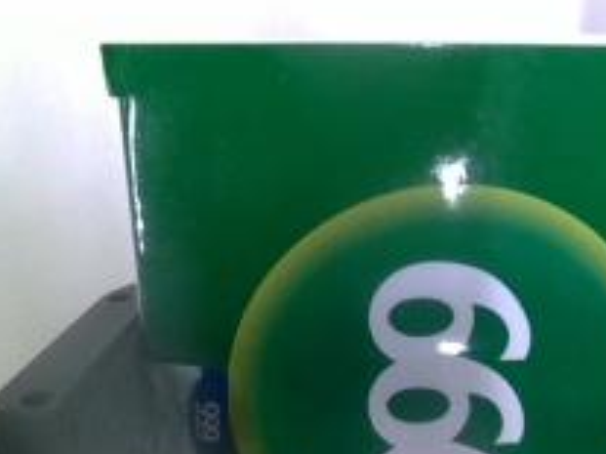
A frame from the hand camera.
From where the picture was taken, point 218,74 is about 0.073 m away.
From where the picture was taken, the green box near 440,344 is about 0.074 m away.
From where the picture was taken, point 42,83 is about 0.215 m away.
